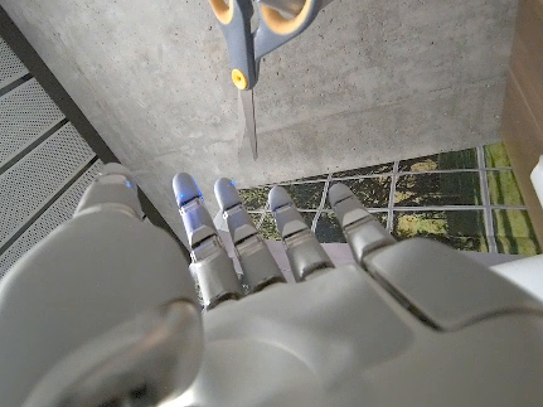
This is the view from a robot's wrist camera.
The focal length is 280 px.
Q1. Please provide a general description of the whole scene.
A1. A grey robotic hand with its fingers extended fills the lower part of the view, and a pair of scissors with grey and orange handles appears at the top. Behind them is a grey, speckled, concrete-like surface, with perforated panels on the left and a green and dark gridded area beyond the fingertips.

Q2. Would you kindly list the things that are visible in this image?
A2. The image shows a grey robotic hand, a pair of scissors, a grey concrete-like surface, perforated panels, a green and dark gridded area, and a brown surface at the right edge.

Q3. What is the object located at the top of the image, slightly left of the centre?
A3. It is a pair of scissors.

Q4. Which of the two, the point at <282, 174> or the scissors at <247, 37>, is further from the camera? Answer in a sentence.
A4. In terms of distance to the camera, between the point at <282, 174> and the scissors at <247, 37> the larger belongs to the point at <282, 174>.

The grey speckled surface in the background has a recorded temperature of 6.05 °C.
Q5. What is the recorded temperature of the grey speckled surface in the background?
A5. 6.05 °C

